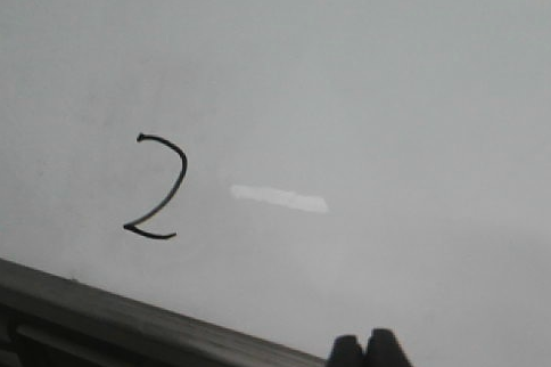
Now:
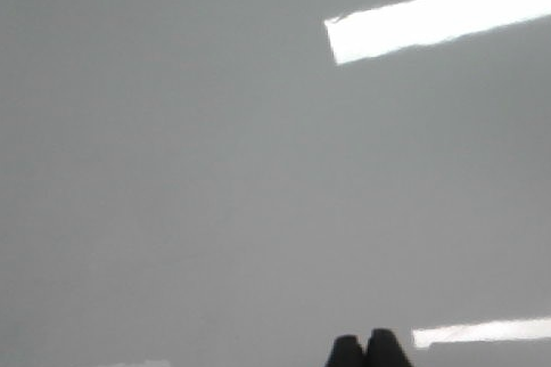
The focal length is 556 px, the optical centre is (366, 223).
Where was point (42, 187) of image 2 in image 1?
[304, 110]
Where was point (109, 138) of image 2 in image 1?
[378, 75]
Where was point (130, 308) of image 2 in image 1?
[367, 256]
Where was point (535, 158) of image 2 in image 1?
out of view
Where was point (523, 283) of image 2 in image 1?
out of view
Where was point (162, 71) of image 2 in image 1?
[448, 9]
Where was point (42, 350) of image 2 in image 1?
[282, 268]
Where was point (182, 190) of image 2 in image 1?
[442, 153]
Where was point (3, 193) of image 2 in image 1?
[267, 106]
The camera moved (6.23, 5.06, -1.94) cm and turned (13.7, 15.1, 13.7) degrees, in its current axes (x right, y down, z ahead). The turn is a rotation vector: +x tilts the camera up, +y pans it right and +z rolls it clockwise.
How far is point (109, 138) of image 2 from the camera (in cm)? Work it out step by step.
Match in image 1: (378, 75)
Lens distortion: small
With the camera's turn undone = (378, 75) rotated by (-13.7, -15.1, -13.7) degrees = (211, 227)
Shift in x = 211 - 109 = 102 px
Pixels from centre = 211 - 366 = -155 px
Depth = (focal length * move right - pixels from centre * move ahead) / shift = (556 * 6.23 - (-155) * (-1.94)) / 102 = (3463.88 - 300.7) / 102 = 3163.18 / 102 = 31.0 cm
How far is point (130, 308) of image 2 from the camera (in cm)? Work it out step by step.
Match in image 1: (367, 256)
Lens distortion: small
With the camera's turn undone = (367, 256) rotated by (-13.7, -15.1, -13.7) degrees = (240, 414)
Shift in x = 240 - 130 = 110 px
Pixels from centre = 240 - 366 = -126 px
Depth = (focal length * move right - pixels from centre * move ahead) / shift = (556 * 6.23 - (-126) * (-1.94)) / 110 = (3463.88 - 244.44) / 110 = 3219.44 / 110 = 29.3 cm
